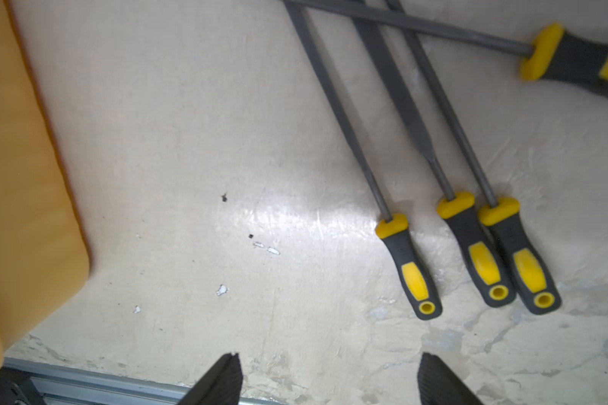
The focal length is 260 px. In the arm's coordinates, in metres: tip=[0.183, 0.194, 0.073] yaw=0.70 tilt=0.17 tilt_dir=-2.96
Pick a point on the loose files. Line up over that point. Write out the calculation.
Loose files: at (403, 253)
Where the gripper would land: (347, 273)
Offset right in the picture ≈ 0.029 m
Offset up in the picture ≈ 0.021 m
Picture right, in the arm's axes = (cos(yaw), sin(yaw)) = (cos(0.70), sin(0.70)) = (0.765, 0.644)
Picture up, in the arm's axes = (-sin(yaw), cos(yaw)) = (-0.644, 0.765)
Move = offset right · picture right + offset up · picture up = 0.029 · (0.765, 0.644) + 0.021 · (-0.644, 0.765) = (0.009, 0.035) m
New position = tip + move = (0.183, 0.194) + (0.009, 0.035) = (0.192, 0.229) m
Distance to move = √(0.009² + 0.035²) = 0.036 m
Lined up to begin with (within 0.02 m)? 0.036 ≥ 0.02, so no
